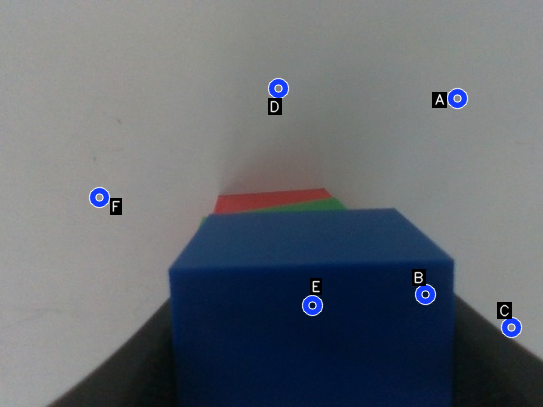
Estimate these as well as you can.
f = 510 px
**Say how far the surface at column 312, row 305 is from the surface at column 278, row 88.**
~0.154 metres

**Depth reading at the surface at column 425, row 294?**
~0.096 metres

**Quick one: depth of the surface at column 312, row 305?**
~0.095 metres

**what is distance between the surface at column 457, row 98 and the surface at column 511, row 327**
~0.120 metres

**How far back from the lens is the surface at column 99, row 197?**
~0.232 metres

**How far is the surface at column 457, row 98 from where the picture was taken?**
~0.239 metres

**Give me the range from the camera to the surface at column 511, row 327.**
~0.258 metres

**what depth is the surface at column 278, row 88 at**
~0.232 metres

